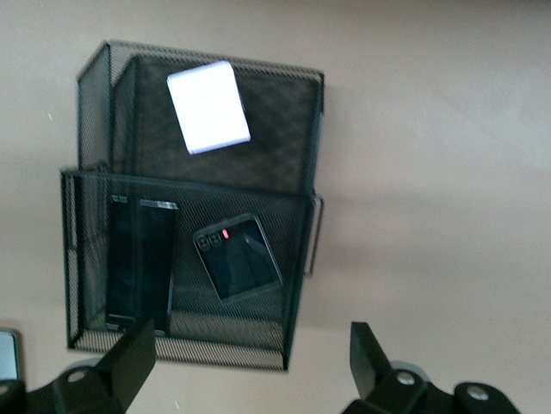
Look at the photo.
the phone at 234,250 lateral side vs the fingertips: Left.
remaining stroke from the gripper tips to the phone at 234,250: 184 millimeters.
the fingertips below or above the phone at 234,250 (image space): Below.
